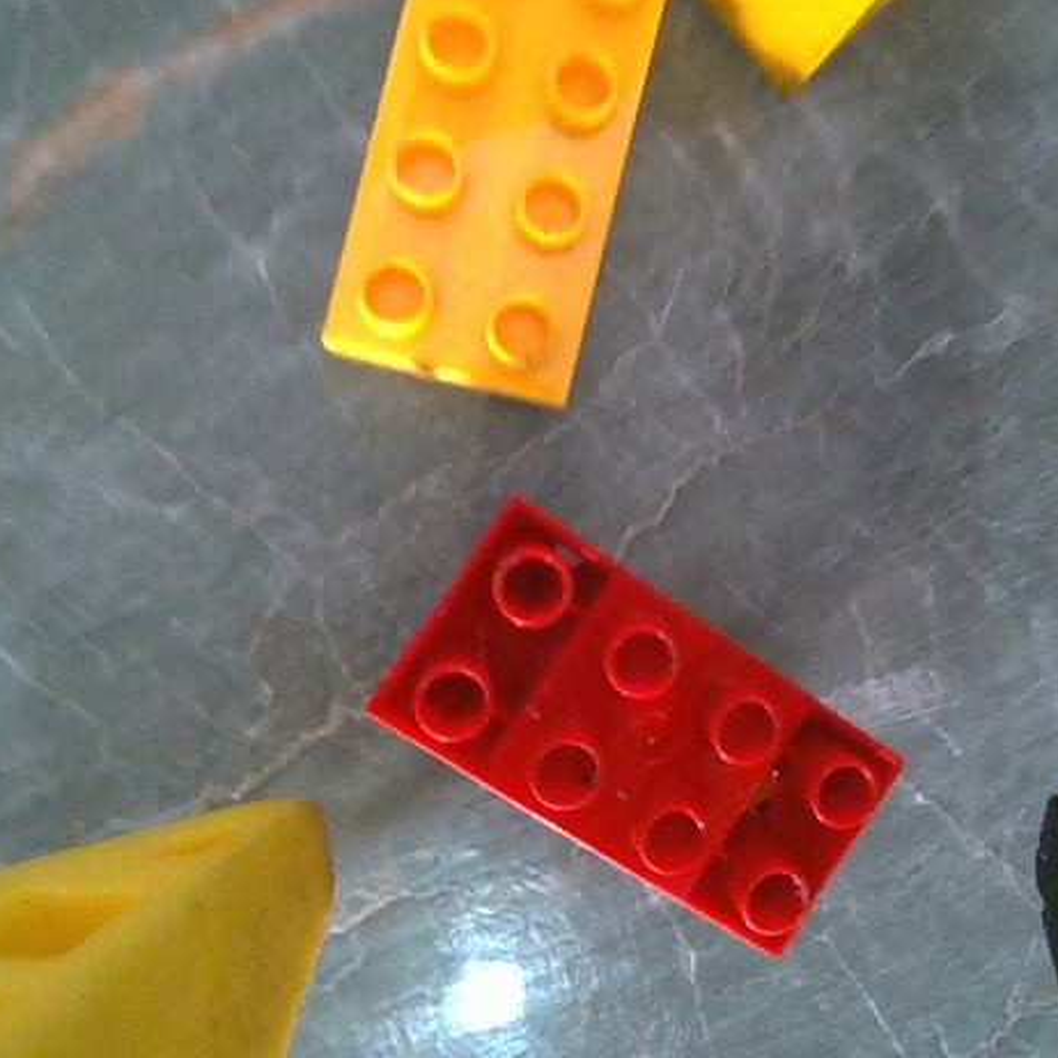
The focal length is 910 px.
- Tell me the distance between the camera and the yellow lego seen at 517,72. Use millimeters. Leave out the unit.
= 114
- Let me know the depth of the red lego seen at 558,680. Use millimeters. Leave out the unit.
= 108
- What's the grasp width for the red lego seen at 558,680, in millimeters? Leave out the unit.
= 31
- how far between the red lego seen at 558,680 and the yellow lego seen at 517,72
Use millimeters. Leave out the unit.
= 77
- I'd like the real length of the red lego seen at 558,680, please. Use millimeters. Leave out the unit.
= 60
